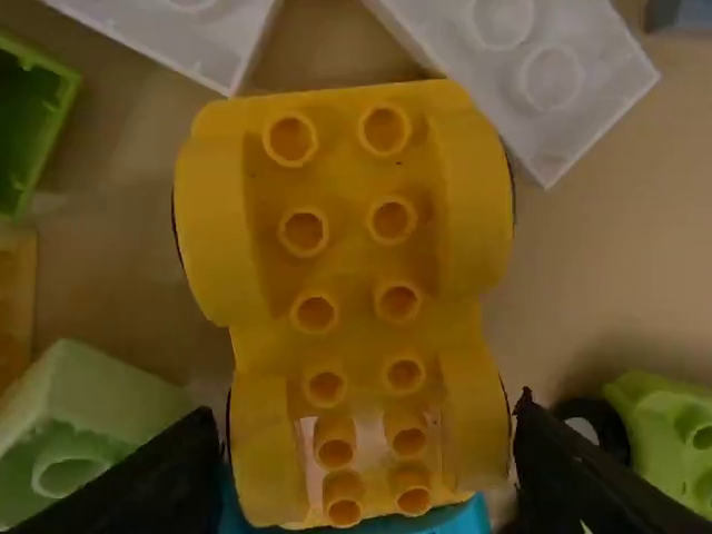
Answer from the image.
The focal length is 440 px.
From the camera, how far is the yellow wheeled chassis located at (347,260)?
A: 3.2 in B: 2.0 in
A
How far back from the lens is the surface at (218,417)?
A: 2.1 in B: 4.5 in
B
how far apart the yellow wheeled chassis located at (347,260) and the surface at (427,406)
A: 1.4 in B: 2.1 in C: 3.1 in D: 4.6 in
A
